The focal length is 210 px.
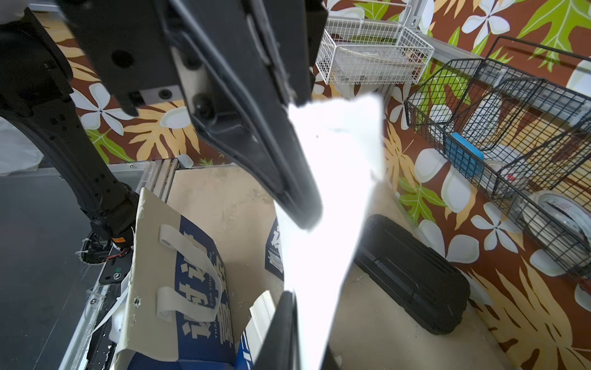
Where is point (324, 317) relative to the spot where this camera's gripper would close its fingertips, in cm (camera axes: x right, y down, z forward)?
(1.0, -0.9, -2.5)

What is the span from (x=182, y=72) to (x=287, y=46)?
1.64 inches

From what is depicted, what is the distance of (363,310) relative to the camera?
449mm

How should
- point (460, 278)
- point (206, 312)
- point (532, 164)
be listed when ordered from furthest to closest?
point (460, 278) → point (532, 164) → point (206, 312)

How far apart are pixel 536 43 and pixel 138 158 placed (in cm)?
101.2

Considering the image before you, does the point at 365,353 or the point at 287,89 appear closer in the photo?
the point at 287,89

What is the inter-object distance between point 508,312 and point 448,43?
1.871 ft

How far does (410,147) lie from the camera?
0.648 metres

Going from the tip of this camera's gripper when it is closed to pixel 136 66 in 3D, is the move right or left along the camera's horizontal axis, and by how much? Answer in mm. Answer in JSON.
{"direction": "left", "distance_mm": 63}

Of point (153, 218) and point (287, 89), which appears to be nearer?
point (287, 89)

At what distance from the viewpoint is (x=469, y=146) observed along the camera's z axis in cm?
32.0

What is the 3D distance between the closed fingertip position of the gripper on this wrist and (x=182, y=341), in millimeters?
230

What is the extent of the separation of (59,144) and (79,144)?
0.082ft

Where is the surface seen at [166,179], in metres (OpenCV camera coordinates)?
(-0.412, -0.014, 0.665)

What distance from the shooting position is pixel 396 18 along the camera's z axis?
589 millimetres

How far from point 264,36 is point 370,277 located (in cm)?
53.6

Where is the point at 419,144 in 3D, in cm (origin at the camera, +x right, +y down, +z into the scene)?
(37.2, -11.0, 61.5)

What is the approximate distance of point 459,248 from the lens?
1.706 ft

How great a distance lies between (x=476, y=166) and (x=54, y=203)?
0.961 meters

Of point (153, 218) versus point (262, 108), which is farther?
point (153, 218)

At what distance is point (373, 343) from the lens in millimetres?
409

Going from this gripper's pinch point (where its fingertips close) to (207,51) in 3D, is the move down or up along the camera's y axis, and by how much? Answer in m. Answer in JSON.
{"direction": "up", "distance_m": 0.086}

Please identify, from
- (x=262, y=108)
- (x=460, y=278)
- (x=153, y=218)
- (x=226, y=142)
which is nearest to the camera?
(x=262, y=108)

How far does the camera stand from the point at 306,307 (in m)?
0.078

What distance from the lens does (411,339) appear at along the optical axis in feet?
1.375

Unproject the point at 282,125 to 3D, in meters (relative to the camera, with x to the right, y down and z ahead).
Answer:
(-0.004, -0.016, 0.061)

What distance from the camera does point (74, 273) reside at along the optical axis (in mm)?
449
